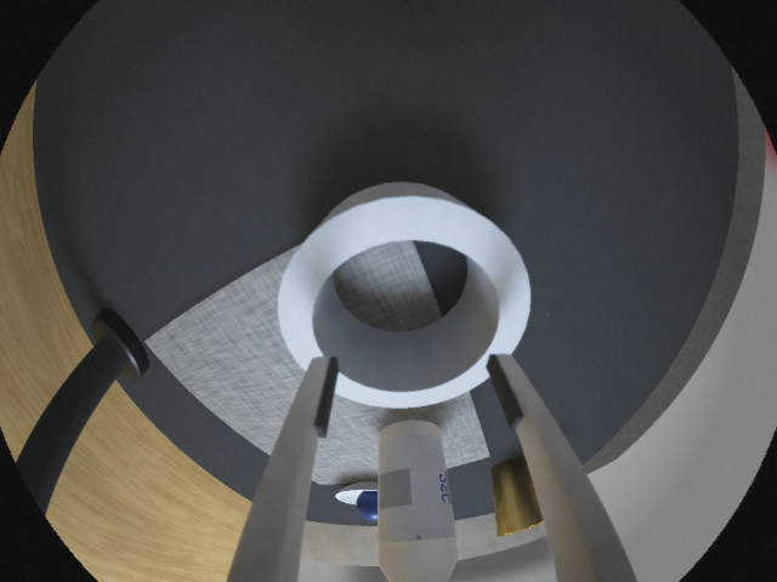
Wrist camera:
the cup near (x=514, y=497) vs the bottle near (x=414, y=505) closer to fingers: the bottle
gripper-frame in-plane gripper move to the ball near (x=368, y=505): left 0.037 m and down 0.329 m
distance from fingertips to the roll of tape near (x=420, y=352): 0.056 m
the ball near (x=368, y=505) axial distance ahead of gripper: 0.038 m
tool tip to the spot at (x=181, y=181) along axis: 0.061 m
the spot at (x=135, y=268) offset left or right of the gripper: left 0.213 m
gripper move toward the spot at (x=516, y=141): right 0.057 m, up 0.083 m and forward 0.062 m
